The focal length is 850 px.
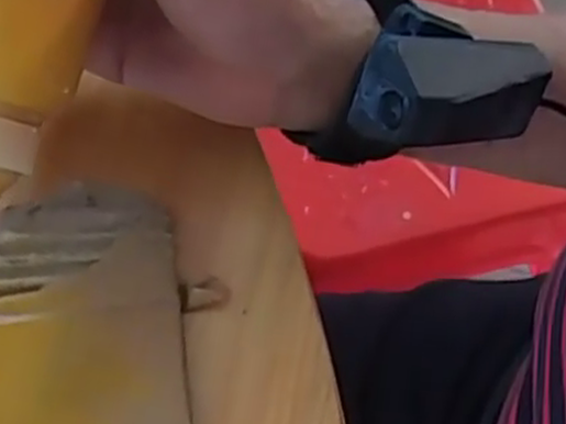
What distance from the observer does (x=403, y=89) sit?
25.0 cm

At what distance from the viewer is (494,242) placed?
0.68 meters

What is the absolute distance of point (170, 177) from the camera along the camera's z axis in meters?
0.31

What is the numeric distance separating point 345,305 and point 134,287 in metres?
0.28

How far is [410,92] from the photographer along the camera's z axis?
0.815ft

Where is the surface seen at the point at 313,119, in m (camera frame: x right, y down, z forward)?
(0.011, -0.033, 0.302)

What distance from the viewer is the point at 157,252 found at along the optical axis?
29.1 centimetres

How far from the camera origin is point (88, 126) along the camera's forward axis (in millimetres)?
319

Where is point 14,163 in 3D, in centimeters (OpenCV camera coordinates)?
(-7.8, -1.4, 24.6)

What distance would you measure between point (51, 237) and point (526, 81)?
168mm

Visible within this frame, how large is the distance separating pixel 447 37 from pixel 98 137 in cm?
13.4

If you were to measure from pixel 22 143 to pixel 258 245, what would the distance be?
3.55 inches

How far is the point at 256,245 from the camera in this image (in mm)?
298

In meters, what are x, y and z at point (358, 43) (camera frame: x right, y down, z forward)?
(0.026, -0.057, 0.283)

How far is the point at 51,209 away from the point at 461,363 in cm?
27.1

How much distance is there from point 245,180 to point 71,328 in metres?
0.08

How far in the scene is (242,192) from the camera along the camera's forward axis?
30.5 centimetres

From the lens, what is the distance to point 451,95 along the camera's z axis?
25.4 cm
